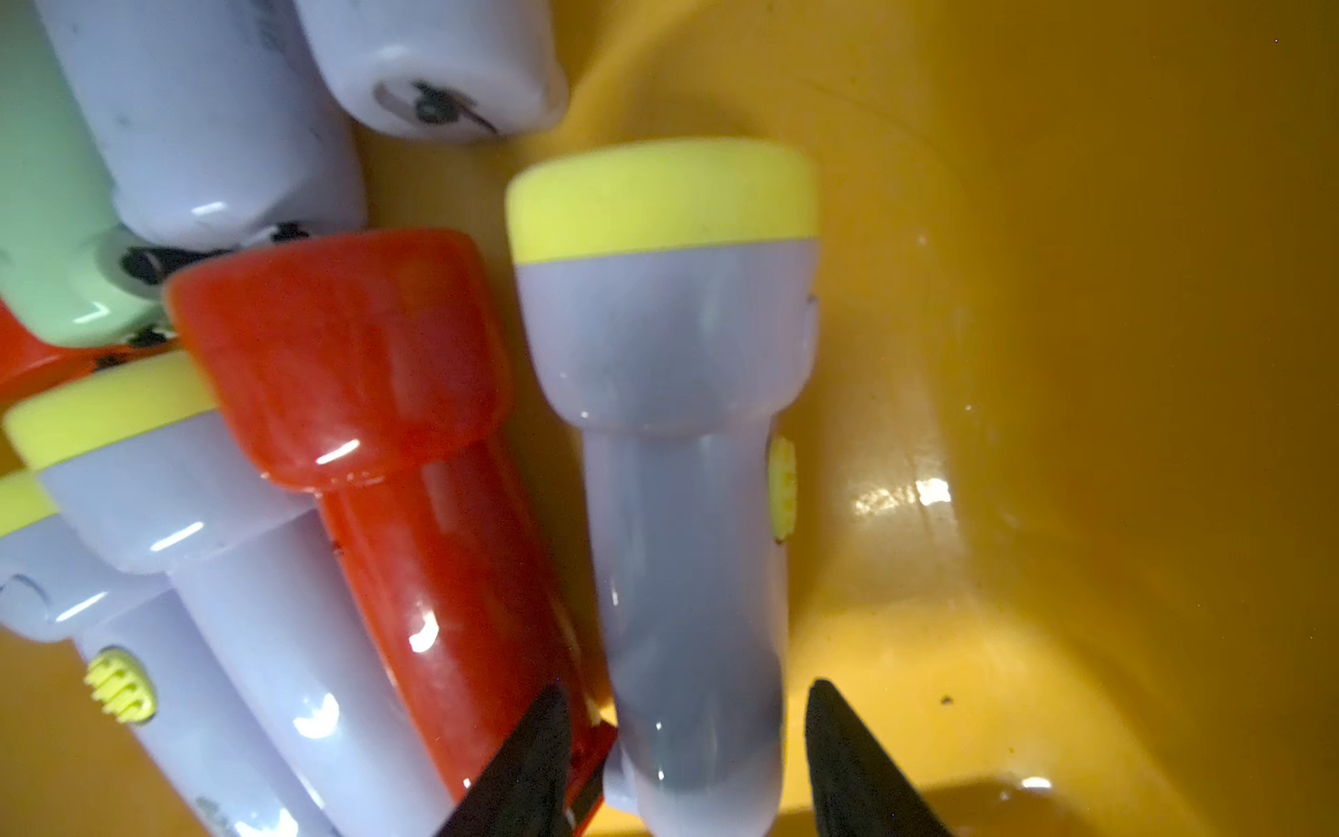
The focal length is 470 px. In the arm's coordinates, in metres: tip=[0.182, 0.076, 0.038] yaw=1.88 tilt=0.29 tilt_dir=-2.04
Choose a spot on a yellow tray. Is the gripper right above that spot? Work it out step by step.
Yellow tray: pixel (1062, 423)
Going straight down, the gripper lands at: (675, 699)
Offset right in the image ~ 0.071 m
Offset up in the image ~ 0.052 m
Image right, in the arm's axes = (cos(yaw), sin(yaw)) = (cos(1.88), sin(1.88)) = (-0.304, 0.953)
Image up, in the arm's axes = (-sin(yaw), cos(yaw)) = (-0.953, -0.304)
Move = offset right * image right + offset up * image up = 0.071 * (-0.304, 0.953) + 0.052 * (-0.953, -0.304) = (-0.071, 0.052) m
Goal = tip + move = (0.182, 0.076) + (-0.071, 0.052) = (0.111, 0.128) m
Distance to move = sqrt((-0.071)**2 + 0.052**2) = 0.088 m
Lined up (within 0.02 m)? 0.088 >= 0.02, so no
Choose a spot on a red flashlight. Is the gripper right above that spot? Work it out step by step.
Red flashlight: pixel (341, 338)
Going straight down, the gripper lands at: (675, 699)
Offset right in the image ~ -0.044 m
Offset up in the image ~ 0.068 m
Image right, in the arm's axes = (cos(yaw), sin(yaw)) = (cos(1.88), sin(1.88)) = (-0.304, 0.953)
Image up, in the arm's axes = (-sin(yaw), cos(yaw)) = (-0.953, -0.304)
Move = offset right * image right + offset up * image up = -0.044 * (-0.304, 0.953) + 0.068 * (-0.953, -0.304) = (-0.051, -0.063) m
Goal = tip + move = (0.182, 0.076) + (-0.051, -0.063) = (0.131, 0.013) m
Distance to move = sqrt((-0.051)**2 + (-0.063)**2) = 0.081 m
Lined up (within 0.02 m)? 0.081 >= 0.02, so no
